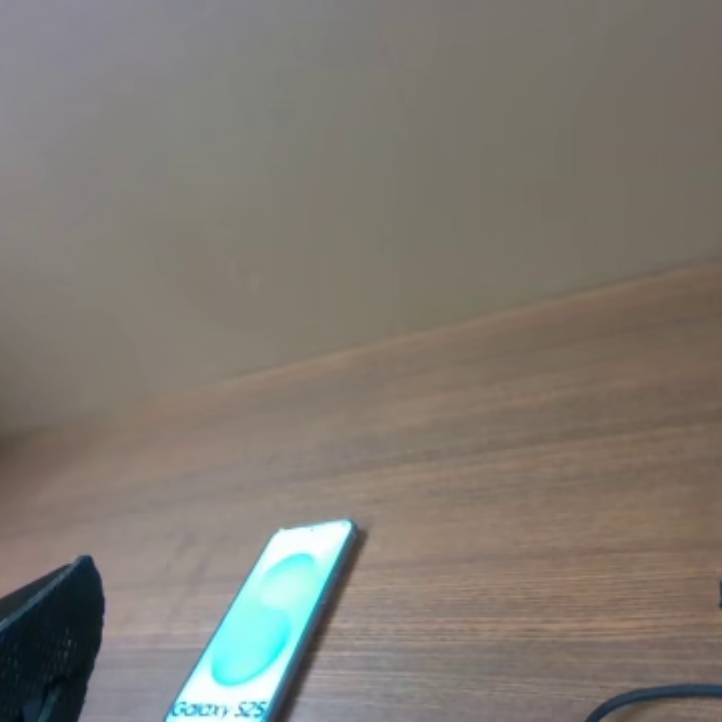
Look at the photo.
1. Work out how much the end effector should move sideways and vertically to point at the phone.
[A] 9.3 cm to the left, 22.5 cm up
[B] 9.3 cm to the right, 22.5 cm down
[C] 9.3 cm to the right, 22.5 cm up
[D] 9.3 cm to the left, 22.5 cm down
D
2. gripper pushed 40 cm where it points... still short of the phone?
[A] Yes
[B] No
B
